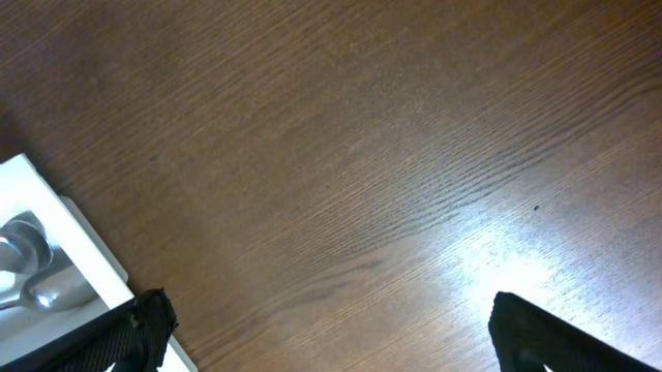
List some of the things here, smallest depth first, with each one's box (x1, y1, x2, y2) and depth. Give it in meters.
metal spoon: [0, 253, 97, 313], 0.249 m
white plastic tray: [0, 155, 197, 372], 0.261 m

